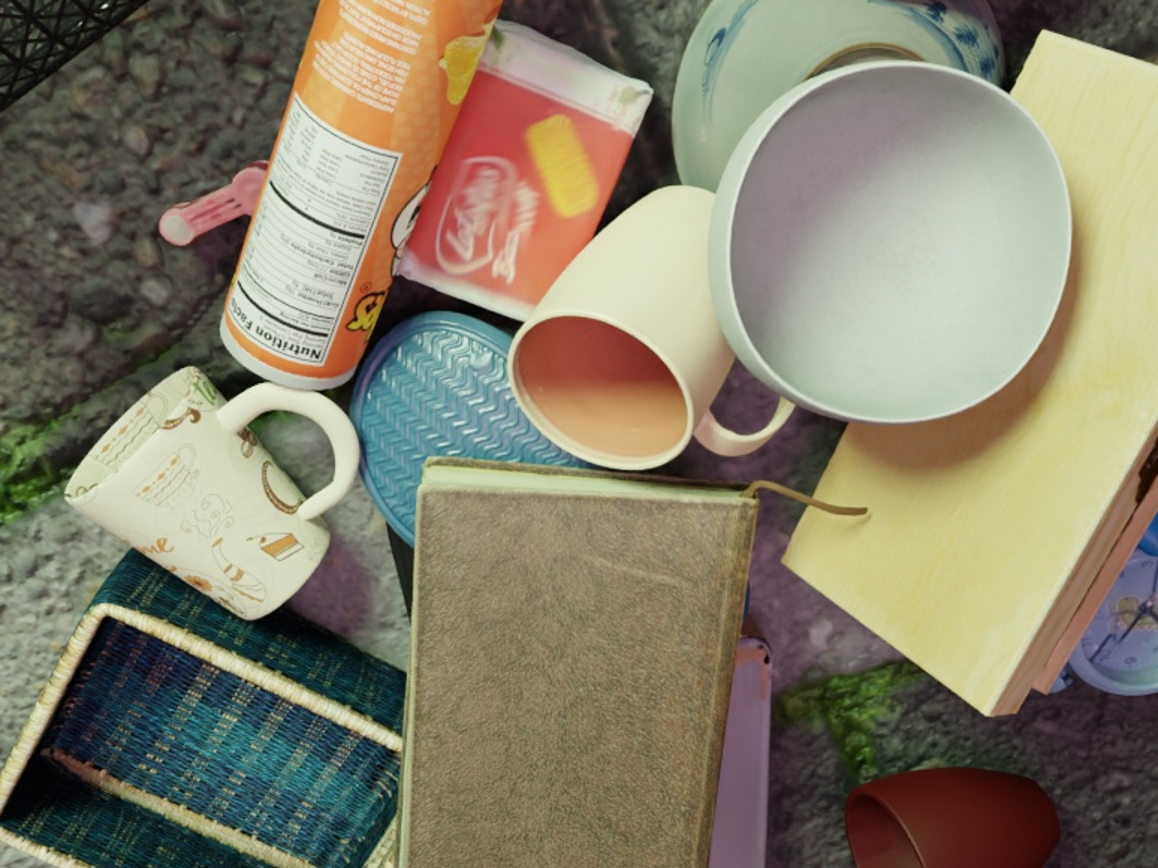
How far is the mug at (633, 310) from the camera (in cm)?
57.2
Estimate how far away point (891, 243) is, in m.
0.49
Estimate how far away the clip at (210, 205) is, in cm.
59.9
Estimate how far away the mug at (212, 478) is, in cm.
61.5
